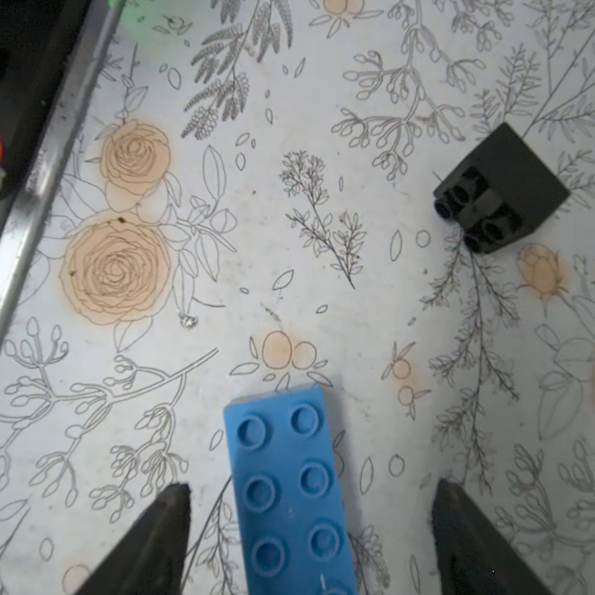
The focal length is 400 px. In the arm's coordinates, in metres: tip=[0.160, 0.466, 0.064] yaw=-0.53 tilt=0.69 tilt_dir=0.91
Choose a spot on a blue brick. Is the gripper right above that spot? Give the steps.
Blue brick: pixel (287, 486)
Going straight down, the gripper lands at: (303, 477)
Error right in the image: about -0.004 m
Error up in the image: about -0.003 m
Image right, in the arm's axes = (cos(yaw), sin(yaw)) = (cos(-0.53), sin(-0.53)) = (0.863, -0.506)
Image up, in the arm's axes = (-sin(yaw), cos(yaw)) = (0.506, 0.863)
Move = error right * image right + error up * image up = -0.004 * (0.863, -0.506) + (-0.003) * (0.506, 0.863) = (-0.005, -0.001) m
Target = tip + move = (0.160, 0.466) + (-0.005, -0.001) = (0.155, 0.465) m
Length of the move = sqrt((-0.005)^2 + (-0.001)^2) = 0.005 m
Lined up (within 0.02 m)? 0.005 < 0.02, so yes
